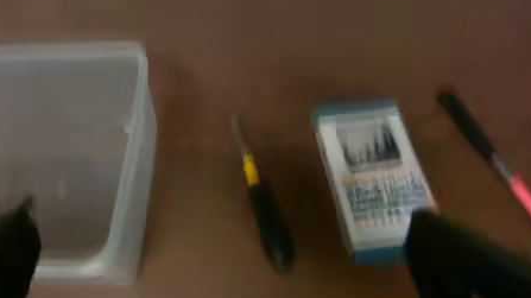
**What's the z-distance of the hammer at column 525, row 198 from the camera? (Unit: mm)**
325 mm

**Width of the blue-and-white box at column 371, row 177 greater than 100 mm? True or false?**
false

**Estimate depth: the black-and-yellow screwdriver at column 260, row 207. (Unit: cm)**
33.4 cm

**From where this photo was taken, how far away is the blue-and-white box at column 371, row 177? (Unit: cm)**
32.4 cm

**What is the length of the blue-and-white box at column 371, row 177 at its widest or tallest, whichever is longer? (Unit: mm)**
143 mm

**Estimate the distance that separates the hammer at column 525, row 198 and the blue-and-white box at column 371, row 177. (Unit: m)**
0.134 m

